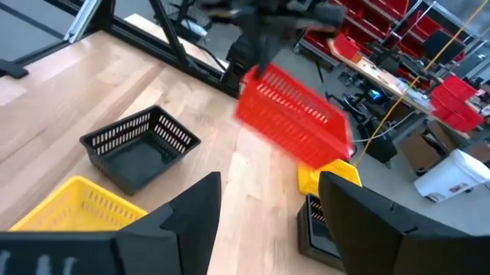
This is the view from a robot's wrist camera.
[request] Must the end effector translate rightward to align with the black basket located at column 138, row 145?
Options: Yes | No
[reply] No
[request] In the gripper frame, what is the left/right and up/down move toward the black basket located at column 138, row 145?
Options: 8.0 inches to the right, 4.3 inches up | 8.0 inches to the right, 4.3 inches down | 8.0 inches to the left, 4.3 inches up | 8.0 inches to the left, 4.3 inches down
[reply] 8.0 inches to the left, 4.3 inches down
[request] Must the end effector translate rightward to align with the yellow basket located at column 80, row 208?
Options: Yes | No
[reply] No
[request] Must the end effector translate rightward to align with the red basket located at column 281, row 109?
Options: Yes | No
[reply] Yes
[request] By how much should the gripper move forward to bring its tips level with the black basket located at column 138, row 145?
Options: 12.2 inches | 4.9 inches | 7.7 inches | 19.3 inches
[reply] 12.2 inches
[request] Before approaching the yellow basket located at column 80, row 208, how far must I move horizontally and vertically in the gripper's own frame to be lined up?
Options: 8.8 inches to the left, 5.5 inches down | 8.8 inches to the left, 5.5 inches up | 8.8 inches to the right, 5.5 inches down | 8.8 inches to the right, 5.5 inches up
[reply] 8.8 inches to the left, 5.5 inches down
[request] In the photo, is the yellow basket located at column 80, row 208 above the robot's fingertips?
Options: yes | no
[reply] no
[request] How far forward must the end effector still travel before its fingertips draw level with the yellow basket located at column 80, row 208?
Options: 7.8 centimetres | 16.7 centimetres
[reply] 16.7 centimetres
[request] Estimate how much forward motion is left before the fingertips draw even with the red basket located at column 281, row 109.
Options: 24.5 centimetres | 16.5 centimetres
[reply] 16.5 centimetres
